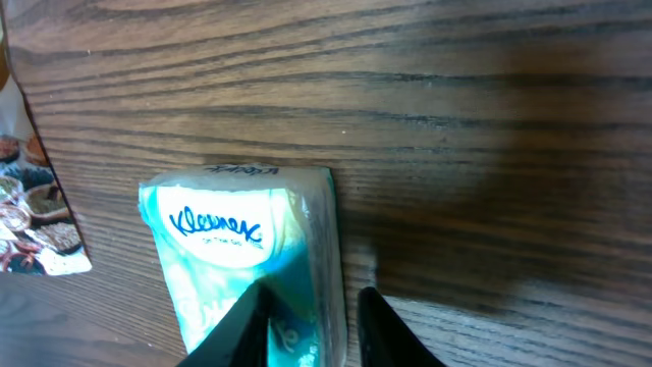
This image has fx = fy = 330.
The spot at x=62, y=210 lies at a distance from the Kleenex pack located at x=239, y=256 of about thirteen centimetres.
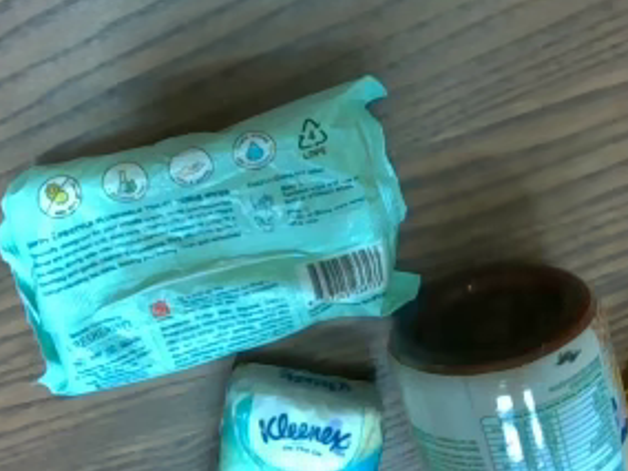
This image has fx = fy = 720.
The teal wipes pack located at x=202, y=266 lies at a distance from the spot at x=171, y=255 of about one centimetre.
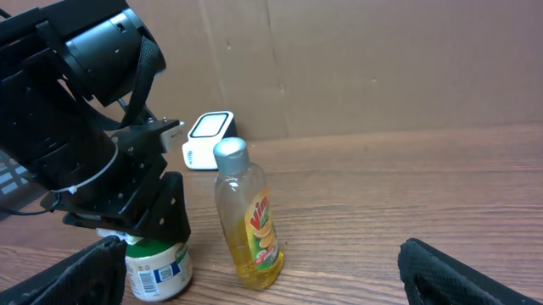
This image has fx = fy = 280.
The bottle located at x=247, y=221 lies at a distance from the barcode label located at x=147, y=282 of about twelve centimetres.
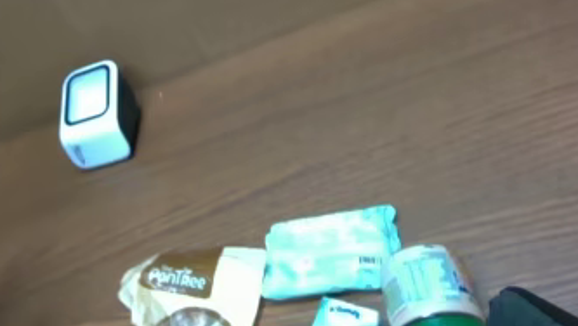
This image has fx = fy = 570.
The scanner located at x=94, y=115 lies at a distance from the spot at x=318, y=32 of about thirty-two centimetres.
